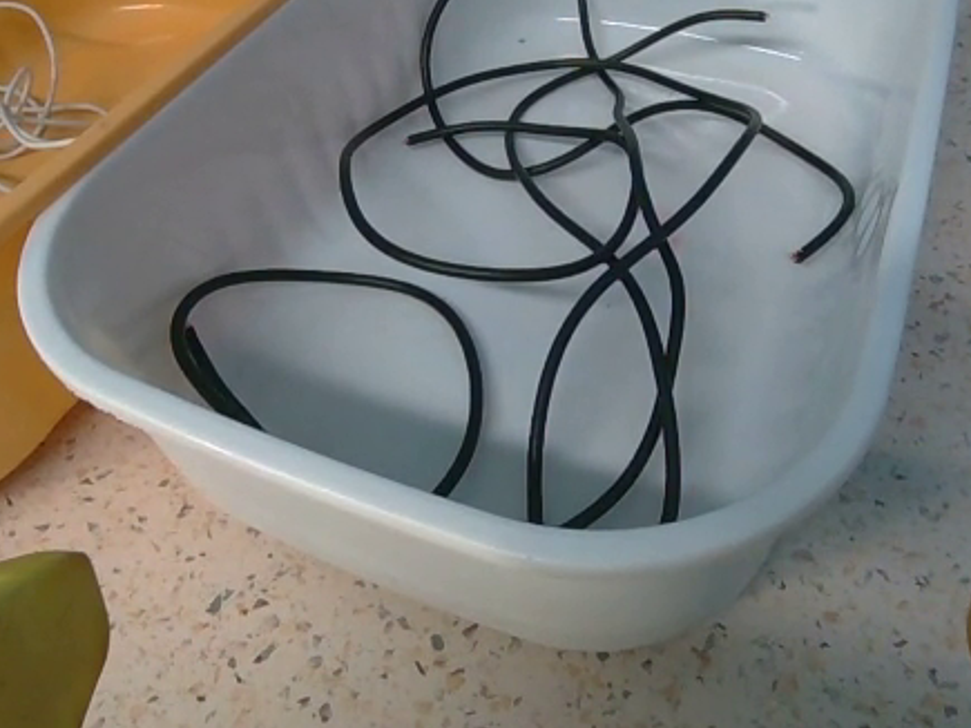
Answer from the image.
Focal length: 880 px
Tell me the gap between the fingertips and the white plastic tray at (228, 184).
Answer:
About 16.0 centimeters.
